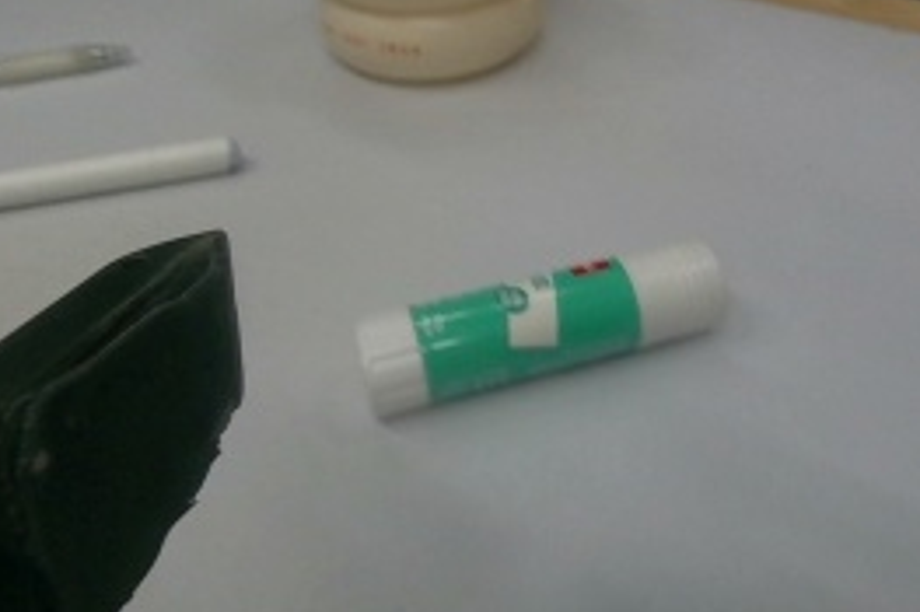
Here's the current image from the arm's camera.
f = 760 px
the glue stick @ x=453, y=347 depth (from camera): 18.4 centimetres
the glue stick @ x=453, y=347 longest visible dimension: 9.3 centimetres
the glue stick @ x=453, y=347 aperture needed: 2.3 centimetres
